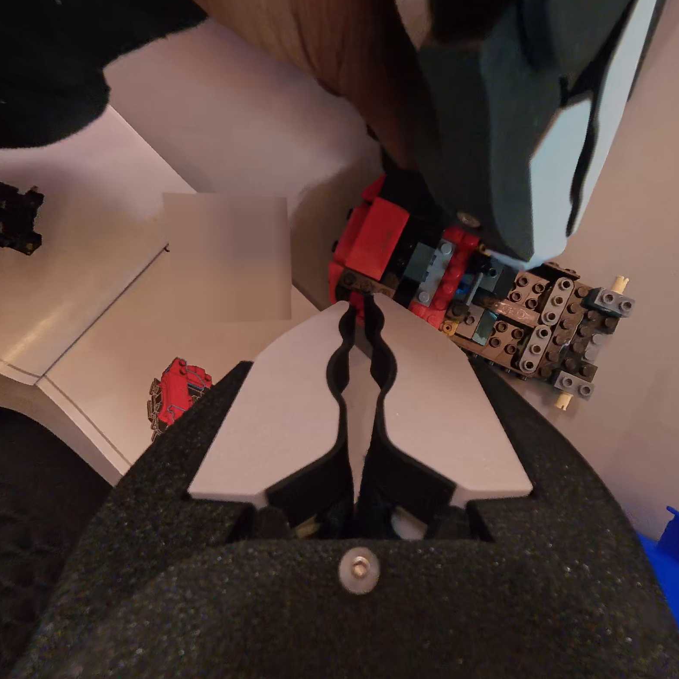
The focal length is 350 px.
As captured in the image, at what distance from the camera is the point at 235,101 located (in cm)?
18.1

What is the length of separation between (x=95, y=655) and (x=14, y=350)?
0.18 metres

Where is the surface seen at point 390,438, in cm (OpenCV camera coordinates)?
(1.1, 2.1, 7.3)

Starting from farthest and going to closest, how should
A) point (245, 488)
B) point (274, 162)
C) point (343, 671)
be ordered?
point (274, 162) → point (245, 488) → point (343, 671)

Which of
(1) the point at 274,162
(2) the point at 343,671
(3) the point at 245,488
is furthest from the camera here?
(1) the point at 274,162

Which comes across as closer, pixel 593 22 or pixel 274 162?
pixel 593 22

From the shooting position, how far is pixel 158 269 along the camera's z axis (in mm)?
183

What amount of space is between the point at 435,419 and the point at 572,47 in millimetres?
69

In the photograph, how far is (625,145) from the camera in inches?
6.16

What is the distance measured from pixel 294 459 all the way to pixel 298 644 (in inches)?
1.18

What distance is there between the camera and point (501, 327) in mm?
157

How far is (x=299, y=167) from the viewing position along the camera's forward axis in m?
0.18

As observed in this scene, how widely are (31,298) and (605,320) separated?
270mm

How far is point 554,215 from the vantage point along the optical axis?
94 mm

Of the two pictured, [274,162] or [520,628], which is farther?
[274,162]

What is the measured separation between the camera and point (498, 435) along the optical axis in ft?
0.24

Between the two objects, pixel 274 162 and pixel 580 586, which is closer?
pixel 580 586

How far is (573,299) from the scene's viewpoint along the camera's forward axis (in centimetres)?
15.1

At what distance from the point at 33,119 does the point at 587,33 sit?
0.13 metres

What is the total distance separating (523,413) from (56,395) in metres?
0.21

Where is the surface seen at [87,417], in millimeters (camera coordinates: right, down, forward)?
(-125, 39, 188)

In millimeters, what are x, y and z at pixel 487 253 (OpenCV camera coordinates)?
(65, -37, 145)

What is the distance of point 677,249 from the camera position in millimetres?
154
